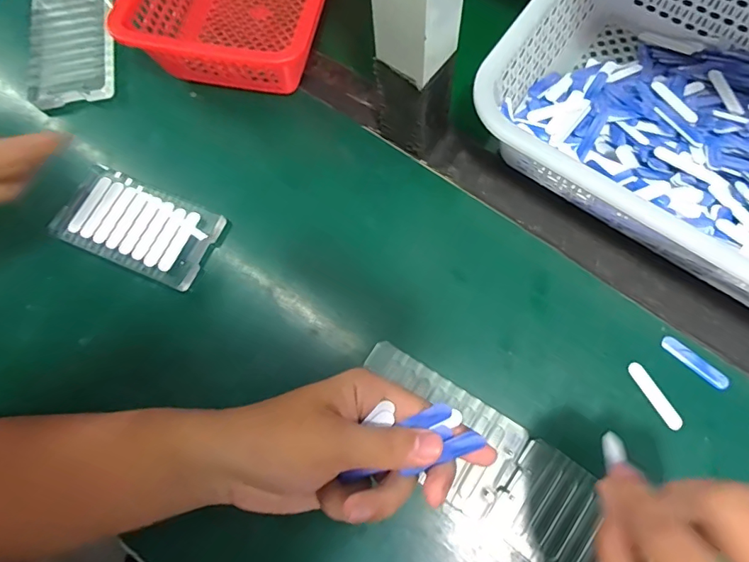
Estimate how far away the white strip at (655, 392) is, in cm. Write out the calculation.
Endpoints: (630, 363), (679, 429)
True span ≈ 5.9 cm
Apparent span = √((679 − 630)² + (429 − 363)²) = 82 px
Focal length ≈ 480 px
Distance = focal length × true span ÷ apparent span = 480 × 5.9 ÷ 82 = 34.5 cm
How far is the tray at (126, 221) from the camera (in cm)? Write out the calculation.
Endpoints: (73, 196), (208, 254)
True span ≈ 11.7 cm
Apparent span = √((208 − 73)² + (254 − 196)²) = 147 px
Distance = focal length × true span ÷ apparent span = 480 × 11.7 ÷ 147 = 38.2 cm
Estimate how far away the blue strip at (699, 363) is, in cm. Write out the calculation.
Endpoints: (662, 338), (728, 388)
True span ≈ 6.0 cm
Apparent span = √((728 − 662)² + (388 − 338)²) = 83 px
Distance = focal length × true span ÷ apparent span = 480 × 6.0 ÷ 83 = 34.7 cm
